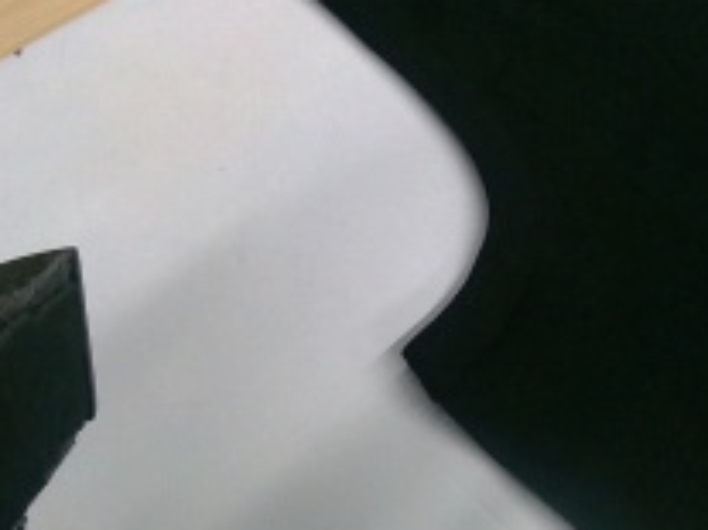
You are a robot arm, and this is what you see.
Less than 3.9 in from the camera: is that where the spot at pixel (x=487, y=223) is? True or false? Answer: false
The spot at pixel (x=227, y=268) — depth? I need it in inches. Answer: 9.3
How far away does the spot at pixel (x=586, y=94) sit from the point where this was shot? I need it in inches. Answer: 10.5
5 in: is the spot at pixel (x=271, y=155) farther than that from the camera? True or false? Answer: true
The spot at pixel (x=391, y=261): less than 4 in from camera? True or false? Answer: false
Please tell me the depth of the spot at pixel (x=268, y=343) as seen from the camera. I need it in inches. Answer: 8.8
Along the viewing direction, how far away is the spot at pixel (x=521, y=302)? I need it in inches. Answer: 8.9
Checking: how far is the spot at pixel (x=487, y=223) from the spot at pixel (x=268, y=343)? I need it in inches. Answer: 3.2
